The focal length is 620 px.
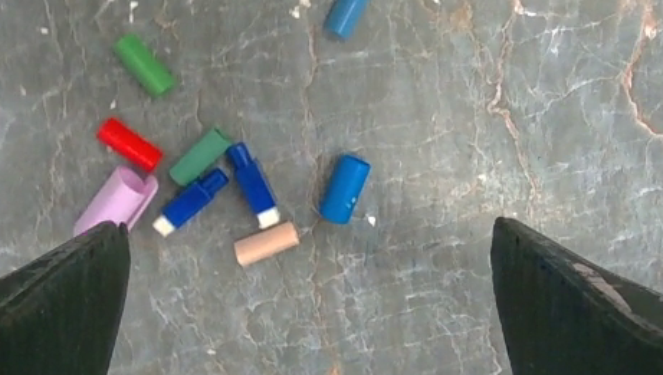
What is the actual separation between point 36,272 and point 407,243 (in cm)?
22.4

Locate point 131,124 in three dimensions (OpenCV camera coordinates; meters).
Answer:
(-0.095, -0.030, 0.291)

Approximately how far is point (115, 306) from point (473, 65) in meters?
0.213

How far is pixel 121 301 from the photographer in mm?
144

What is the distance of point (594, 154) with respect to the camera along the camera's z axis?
31.0 centimetres

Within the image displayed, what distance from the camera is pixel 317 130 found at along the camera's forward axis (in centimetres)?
29.8

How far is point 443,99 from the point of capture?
0.979ft

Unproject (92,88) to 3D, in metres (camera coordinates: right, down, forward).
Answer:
(-0.112, -0.047, 0.286)

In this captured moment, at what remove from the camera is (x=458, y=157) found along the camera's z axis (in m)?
0.306

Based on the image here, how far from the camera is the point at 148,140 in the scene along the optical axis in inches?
11.56

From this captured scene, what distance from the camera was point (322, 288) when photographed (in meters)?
0.317

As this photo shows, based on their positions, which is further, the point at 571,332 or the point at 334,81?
the point at 334,81

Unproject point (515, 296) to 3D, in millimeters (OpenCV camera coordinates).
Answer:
(39, 23, 133)

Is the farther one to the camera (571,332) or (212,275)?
(212,275)

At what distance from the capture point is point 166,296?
31.3 cm

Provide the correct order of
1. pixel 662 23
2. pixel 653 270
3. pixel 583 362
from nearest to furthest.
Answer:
pixel 583 362, pixel 662 23, pixel 653 270

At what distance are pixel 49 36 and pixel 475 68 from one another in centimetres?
20.0

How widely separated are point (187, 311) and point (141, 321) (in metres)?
0.024

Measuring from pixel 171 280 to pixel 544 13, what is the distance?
0.222 m

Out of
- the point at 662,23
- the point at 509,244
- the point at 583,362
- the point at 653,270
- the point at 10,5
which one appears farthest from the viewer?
the point at 653,270

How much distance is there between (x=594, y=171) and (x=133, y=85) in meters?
0.229

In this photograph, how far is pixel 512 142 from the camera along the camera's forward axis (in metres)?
0.306

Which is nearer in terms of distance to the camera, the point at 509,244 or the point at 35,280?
the point at 35,280
